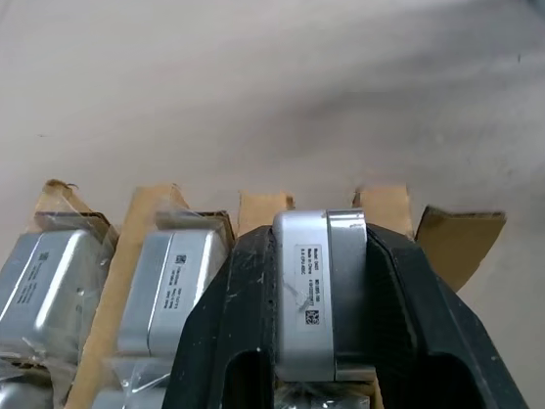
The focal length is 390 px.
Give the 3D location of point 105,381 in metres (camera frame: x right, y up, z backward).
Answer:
(-0.044, -0.047, -0.101)

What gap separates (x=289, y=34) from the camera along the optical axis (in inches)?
10.57

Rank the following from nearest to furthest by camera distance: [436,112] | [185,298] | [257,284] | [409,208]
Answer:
[257,284]
[185,298]
[409,208]
[436,112]

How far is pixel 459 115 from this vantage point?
0.20 m

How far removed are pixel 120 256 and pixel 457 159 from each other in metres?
0.16

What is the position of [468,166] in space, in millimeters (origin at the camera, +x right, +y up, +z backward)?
(95, 18, -185)

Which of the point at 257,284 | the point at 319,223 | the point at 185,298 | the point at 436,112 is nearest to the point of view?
the point at 257,284

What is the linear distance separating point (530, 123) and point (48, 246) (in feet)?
0.74

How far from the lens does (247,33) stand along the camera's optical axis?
0.901 ft

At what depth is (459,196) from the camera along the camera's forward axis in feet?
0.57

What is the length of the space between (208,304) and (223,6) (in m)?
0.29

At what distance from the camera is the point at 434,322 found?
0.197ft

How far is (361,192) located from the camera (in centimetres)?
13.9

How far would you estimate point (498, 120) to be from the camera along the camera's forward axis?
0.20m

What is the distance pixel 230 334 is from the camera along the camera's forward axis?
0.06m

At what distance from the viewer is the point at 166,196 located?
148 millimetres

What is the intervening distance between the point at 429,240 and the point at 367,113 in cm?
10.9

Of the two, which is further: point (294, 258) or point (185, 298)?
point (185, 298)

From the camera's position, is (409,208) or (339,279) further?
(409,208)

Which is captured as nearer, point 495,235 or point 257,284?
point 257,284

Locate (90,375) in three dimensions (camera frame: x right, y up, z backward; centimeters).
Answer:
(-5.0, -4.7, -10.5)

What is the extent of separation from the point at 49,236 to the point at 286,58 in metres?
0.18
